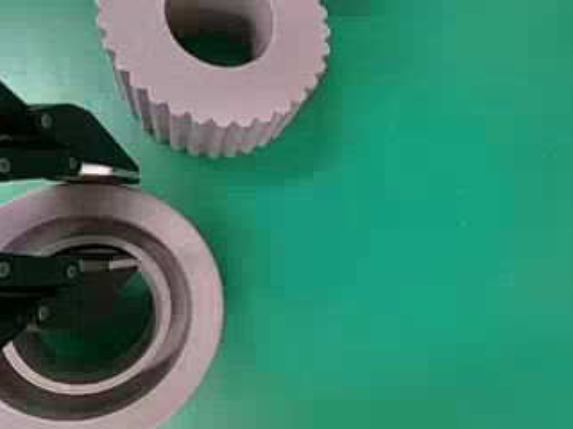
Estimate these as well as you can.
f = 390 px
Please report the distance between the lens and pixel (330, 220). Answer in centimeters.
23.6 cm
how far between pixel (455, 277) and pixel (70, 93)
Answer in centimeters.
25.5 cm
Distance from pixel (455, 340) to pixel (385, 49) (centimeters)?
19.6 cm
